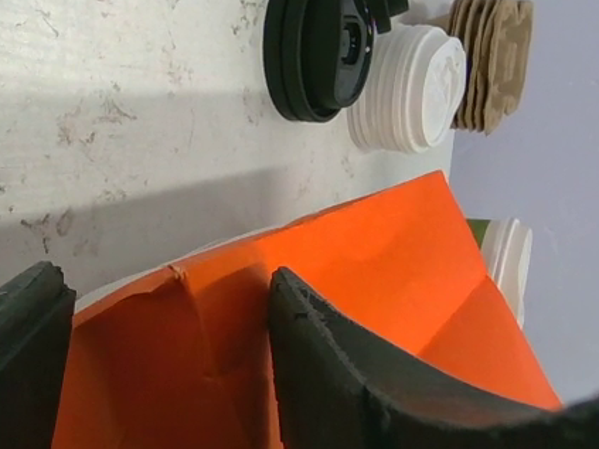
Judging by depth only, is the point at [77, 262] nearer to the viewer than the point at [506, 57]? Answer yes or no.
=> Yes
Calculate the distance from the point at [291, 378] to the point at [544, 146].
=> 29.8in
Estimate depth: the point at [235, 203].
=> 12.6in
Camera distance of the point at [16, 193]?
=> 7.3in
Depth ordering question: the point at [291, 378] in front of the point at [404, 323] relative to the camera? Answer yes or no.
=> Yes
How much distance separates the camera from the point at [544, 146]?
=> 31.5in
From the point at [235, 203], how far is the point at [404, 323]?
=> 5.3in
